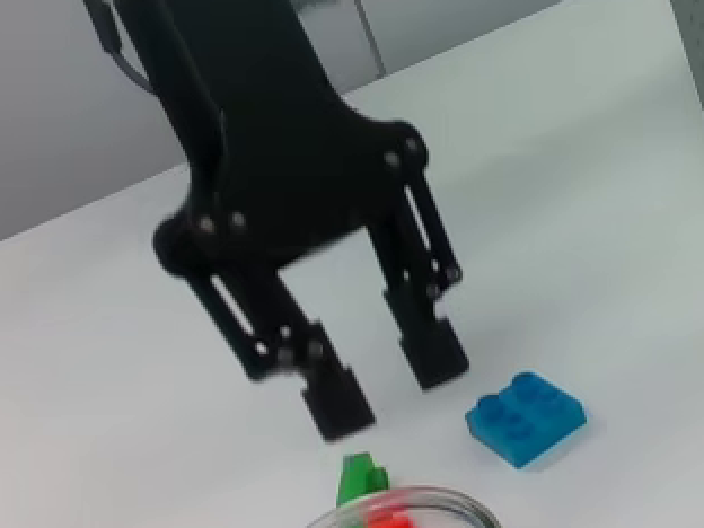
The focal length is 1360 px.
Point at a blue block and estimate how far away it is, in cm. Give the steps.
Position in the image: (529, 416)
Opposite edges: (486, 443), (563, 391)
Apparent size = √((563 - 486)² + (443 - 391)²) = 93 px
Real size ≈ 3.4 cm
Distance from the camera = focal length · real size / apparent size = 1360 · 3.4 / 93 = 49.7 cm
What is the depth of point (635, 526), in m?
0.442
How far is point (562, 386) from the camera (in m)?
0.520
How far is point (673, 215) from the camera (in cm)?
60.7
